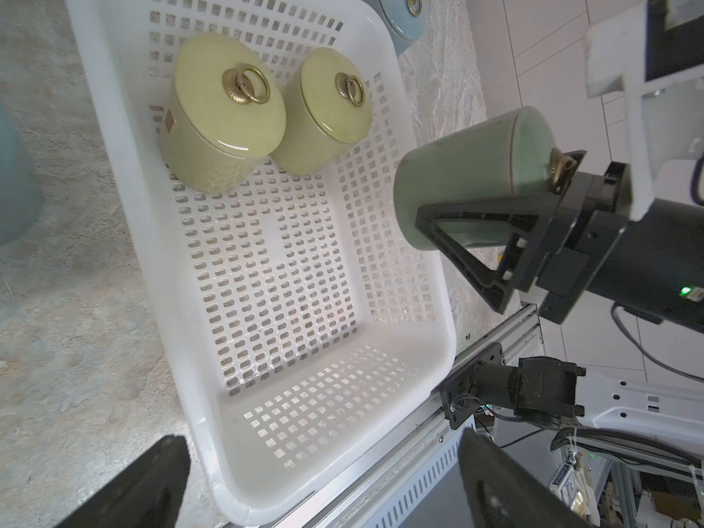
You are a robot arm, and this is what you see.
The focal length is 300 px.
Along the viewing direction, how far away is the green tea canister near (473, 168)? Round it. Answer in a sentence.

The depth is 8 inches.

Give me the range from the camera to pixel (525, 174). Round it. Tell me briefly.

Roughly 7 inches from the viewpoint.

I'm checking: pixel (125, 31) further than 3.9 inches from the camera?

Yep

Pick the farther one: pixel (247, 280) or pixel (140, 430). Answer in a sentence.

I think pixel (247, 280).

